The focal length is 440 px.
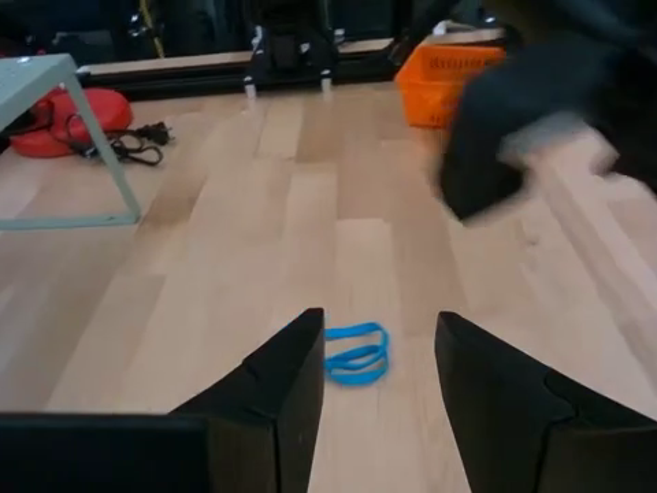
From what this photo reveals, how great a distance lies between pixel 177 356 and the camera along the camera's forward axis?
0.308 metres

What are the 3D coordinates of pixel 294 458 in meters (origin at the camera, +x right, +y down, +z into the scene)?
(-0.005, 0.034, 0.071)

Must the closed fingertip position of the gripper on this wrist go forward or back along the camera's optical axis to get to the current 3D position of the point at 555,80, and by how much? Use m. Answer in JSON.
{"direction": "forward", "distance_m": 0.024}

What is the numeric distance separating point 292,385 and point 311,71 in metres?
0.615

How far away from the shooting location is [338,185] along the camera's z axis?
17.57 inches

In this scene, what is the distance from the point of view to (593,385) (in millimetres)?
265

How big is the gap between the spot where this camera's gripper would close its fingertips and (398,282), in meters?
0.236

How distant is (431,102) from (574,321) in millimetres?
286

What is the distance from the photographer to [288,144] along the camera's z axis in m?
0.517

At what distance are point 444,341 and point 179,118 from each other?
579 millimetres

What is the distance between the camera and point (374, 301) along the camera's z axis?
0.329 metres

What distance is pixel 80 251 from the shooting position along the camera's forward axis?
40.3 centimetres

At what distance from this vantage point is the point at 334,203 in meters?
0.425

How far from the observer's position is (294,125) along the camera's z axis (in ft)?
1.811

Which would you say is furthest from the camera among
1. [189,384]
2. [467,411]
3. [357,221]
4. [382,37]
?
[382,37]

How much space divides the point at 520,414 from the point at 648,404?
0.255 metres

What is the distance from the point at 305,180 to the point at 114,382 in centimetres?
25.8

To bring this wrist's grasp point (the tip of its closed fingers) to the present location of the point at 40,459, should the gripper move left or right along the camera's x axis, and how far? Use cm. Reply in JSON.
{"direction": "left", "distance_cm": 3.6}

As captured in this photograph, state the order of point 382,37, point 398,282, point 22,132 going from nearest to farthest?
1. point 398,282
2. point 22,132
3. point 382,37

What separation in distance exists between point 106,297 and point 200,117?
32.0 cm

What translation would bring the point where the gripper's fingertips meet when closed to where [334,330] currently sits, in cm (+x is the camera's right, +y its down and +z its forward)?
(-0.7, 3.9, 20.1)

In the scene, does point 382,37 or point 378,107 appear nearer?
point 378,107

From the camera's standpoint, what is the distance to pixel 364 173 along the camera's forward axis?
1.508 feet

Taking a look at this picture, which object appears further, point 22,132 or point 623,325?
point 22,132

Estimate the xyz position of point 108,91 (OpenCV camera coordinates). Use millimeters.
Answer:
(-299, -212, 606)

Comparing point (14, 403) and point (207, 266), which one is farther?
point (207, 266)

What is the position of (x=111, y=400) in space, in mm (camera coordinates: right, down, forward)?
(-140, 100, 286)
